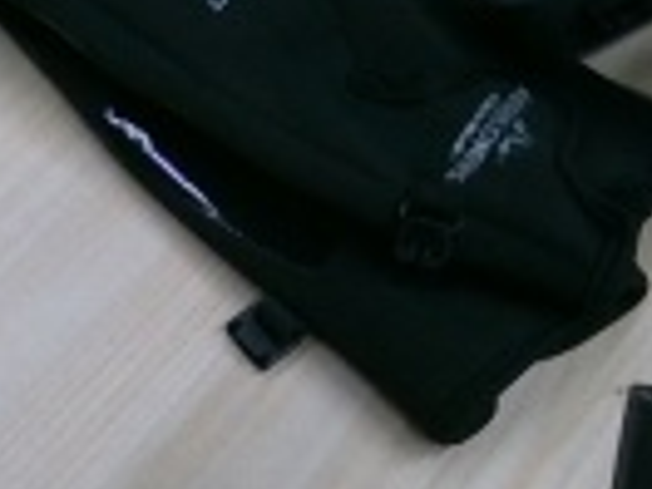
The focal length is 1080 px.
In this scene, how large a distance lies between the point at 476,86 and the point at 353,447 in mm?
109

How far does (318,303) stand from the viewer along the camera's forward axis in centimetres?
24.2

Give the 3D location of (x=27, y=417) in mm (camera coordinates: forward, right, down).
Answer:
(210, -61, 35)

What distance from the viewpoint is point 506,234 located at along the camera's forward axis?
0.26 meters

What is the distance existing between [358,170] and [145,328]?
6.4 centimetres

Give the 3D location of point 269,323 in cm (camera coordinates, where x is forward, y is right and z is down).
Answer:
(24.2, -1.3, 1.8)

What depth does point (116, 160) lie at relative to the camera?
0.26 metres

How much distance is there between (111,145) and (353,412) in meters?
0.09

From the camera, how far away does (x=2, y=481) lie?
0.657 ft

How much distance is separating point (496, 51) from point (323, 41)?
5.0cm

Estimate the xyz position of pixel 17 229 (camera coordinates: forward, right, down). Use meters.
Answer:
(0.237, -0.070, -0.004)

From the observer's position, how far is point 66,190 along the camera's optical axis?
9.80 inches

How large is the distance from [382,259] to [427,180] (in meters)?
0.03

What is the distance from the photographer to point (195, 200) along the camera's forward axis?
0.25m

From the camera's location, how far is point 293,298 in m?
0.24

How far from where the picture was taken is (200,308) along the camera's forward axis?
242 millimetres

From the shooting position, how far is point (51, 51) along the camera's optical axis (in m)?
0.27

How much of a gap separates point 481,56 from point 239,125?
80 millimetres
